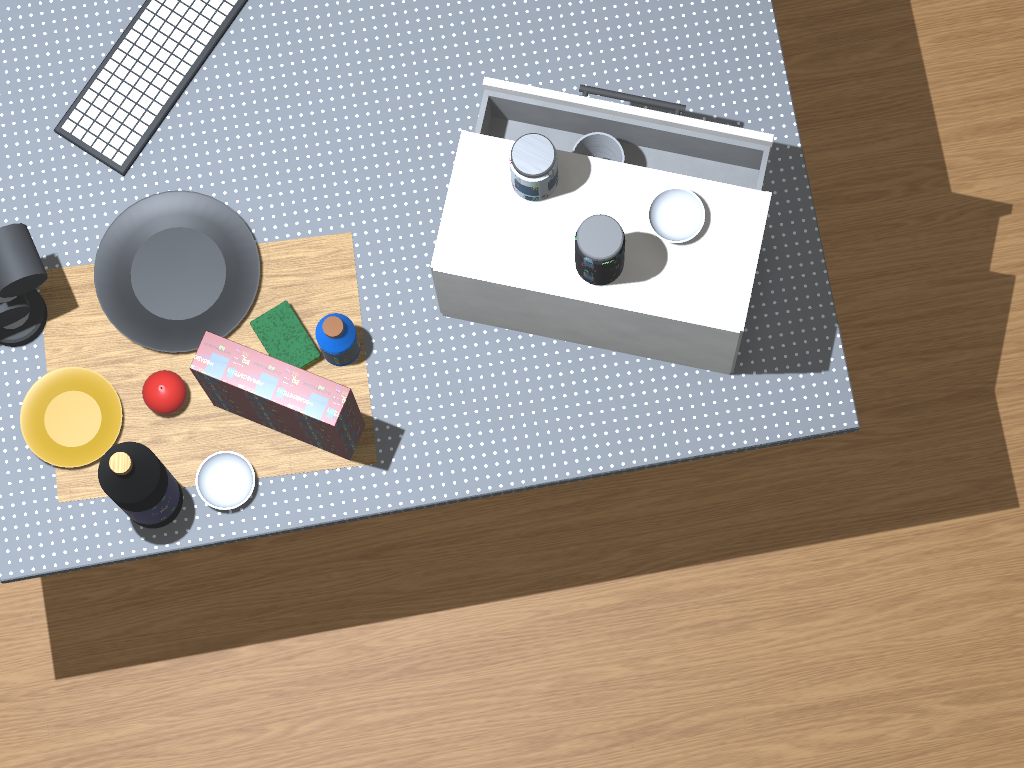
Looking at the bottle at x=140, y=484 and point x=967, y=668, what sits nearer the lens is the bottle at x=140, y=484.
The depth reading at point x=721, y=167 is 4.14 m.
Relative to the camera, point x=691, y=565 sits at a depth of 4.81 m.
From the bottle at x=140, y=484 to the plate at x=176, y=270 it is 0.45 m.
